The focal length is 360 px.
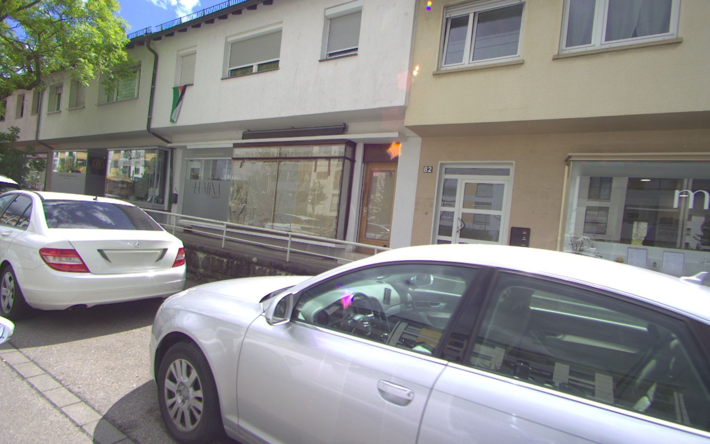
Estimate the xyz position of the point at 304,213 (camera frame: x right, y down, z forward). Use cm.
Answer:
(-141, -48, 978)

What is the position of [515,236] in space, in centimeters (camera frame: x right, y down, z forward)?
(322, 9, 739)

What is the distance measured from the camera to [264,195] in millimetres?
10571

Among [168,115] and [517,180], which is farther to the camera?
[168,115]

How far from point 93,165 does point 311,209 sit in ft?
43.0

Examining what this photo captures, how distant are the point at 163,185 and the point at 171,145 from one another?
184 centimetres

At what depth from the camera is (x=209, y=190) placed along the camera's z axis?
11.9 m

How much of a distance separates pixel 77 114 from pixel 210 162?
25.6ft

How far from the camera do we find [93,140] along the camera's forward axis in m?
16.4

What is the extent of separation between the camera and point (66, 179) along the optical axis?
17754 mm

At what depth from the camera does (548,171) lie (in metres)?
7.14

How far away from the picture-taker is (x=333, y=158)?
9.36 metres

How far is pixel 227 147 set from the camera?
1152cm

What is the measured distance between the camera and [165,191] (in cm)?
1381

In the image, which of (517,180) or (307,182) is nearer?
(517,180)

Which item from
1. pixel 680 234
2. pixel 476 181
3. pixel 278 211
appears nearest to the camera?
pixel 476 181

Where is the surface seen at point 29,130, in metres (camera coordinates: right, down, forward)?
(-17.06, -5.12, 19.03)

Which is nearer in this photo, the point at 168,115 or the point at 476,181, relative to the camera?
the point at 476,181

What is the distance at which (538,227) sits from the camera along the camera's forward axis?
7202 millimetres

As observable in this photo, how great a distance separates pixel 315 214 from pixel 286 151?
2.13 metres

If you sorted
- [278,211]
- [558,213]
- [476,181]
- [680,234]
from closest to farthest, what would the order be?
[558,213]
[476,181]
[278,211]
[680,234]

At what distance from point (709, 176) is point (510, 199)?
9.90 feet

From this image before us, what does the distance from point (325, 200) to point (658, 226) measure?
413 inches
